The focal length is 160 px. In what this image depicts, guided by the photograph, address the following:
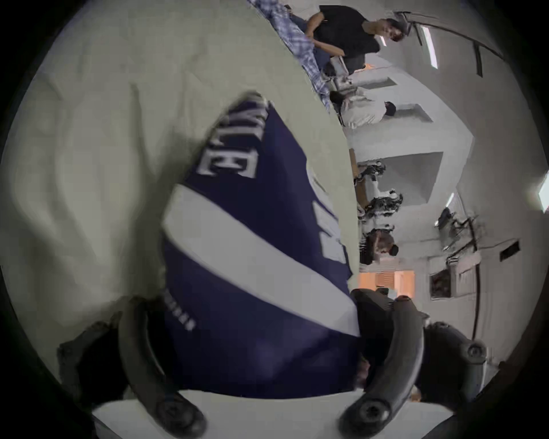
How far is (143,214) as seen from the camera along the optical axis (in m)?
0.061

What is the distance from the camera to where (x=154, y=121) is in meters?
0.063

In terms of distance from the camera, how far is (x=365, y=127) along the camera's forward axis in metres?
2.566

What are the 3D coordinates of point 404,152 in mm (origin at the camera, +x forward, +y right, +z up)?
(2196, 2390, 1243)

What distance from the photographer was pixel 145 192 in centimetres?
6.2

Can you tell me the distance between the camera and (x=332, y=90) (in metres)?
1.775

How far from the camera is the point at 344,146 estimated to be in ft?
2.809

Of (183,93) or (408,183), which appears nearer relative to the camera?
(183,93)

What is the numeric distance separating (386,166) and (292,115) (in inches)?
217.24

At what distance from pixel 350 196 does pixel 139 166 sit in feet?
2.468

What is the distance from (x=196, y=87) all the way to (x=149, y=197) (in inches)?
3.48

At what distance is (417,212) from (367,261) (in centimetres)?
230.8

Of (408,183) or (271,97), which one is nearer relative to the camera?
(271,97)

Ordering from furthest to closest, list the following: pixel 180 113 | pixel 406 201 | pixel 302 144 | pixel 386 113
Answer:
pixel 406 201, pixel 386 113, pixel 302 144, pixel 180 113

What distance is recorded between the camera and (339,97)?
166.1 centimetres

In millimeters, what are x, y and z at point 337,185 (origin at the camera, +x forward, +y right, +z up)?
(451, 188, 104)

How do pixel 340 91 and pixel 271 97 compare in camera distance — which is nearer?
pixel 271 97

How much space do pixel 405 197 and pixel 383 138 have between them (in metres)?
2.322

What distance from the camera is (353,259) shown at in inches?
24.35

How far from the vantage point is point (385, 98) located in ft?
8.148

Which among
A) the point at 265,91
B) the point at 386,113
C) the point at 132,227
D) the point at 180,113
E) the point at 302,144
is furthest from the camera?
the point at 386,113

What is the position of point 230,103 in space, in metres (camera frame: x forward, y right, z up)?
(0.114, -0.038, 0.101)

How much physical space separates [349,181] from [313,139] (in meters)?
0.545
